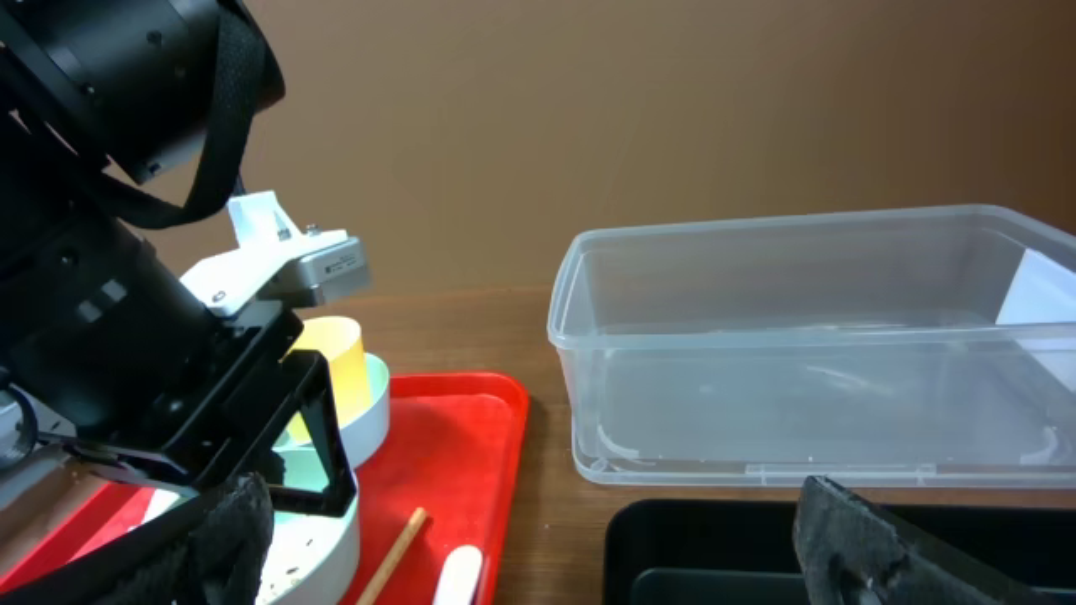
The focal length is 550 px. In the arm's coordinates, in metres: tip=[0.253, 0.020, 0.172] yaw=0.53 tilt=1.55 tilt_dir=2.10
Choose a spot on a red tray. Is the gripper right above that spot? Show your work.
Red tray: pixel (443, 468)
Spot straight below the gripper: below the picture
Offset right in the picture ~ -0.086 m
Offset up in the picture ~ 0.216 m
Picture right, in the arm's axes = (cos(yaw), sin(yaw)) = (cos(0.53), sin(0.53)) = (0.863, 0.506)
Picture up, in the arm's axes = (-sin(yaw), cos(yaw)) = (-0.506, 0.863)
Move = offset right * picture right + offset up * picture up = -0.086 * (0.863, 0.506) + 0.216 * (-0.506, 0.863) = (-0.184, 0.143) m
Goal = tip + move = (0.253, 0.020) + (-0.184, 0.143) = (0.069, 0.163) m
Length of the move = sqrt((-0.184)**2 + 0.143**2) = 0.233 m
Lined up (within 0.02 m)? 0.233 >= 0.02, so no
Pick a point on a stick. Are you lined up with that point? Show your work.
Stick: pixel (387, 568)
Spot straight below the gripper: below the picture
Offset right in the picture ~ -0.103 m
Offset up in the picture ~ 0.132 m
Picture right, in the arm's axes = (cos(yaw), sin(yaw)) = (cos(0.53), sin(0.53)) = (0.863, 0.506)
Picture up, in the arm's axes = (-sin(yaw), cos(yaw)) = (-0.506, 0.863)
Move = offset right * picture right + offset up * picture up = -0.103 * (0.863, 0.506) + 0.132 * (-0.506, 0.863) = (-0.156, 0.062) m
Goal = tip + move = (0.253, 0.020) + (-0.156, 0.062) = (0.097, 0.082) m
Length of the move = sqrt((-0.156)**2 + 0.062**2) = 0.168 m
Lined up (within 0.02 m)? 0.168 >= 0.02, so no
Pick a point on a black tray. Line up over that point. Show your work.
Black tray: pixel (696, 552)
Spot straight below the gripper: below the picture
Offset right in the picture ~ 0.060 m
Offset up in the picture ~ 0.121 m
Picture right, in the arm's axes = (cos(yaw), sin(yaw)) = (cos(0.53), sin(0.53)) = (0.863, 0.506)
Picture up, in the arm's axes = (-sin(yaw), cos(yaw)) = (-0.506, 0.863)
Move = offset right * picture right + offset up * picture up = 0.060 * (0.863, 0.506) + 0.121 * (-0.506, 0.863) = (-0.009, 0.135) m
Goal = tip + move = (0.253, 0.020) + (-0.009, 0.135) = (0.244, 0.155) m
Length of the move = sqrt((-0.009)**2 + 0.135**2) = 0.135 m
Already lined up (within 0.02 m)? 0.135 >= 0.02, so no
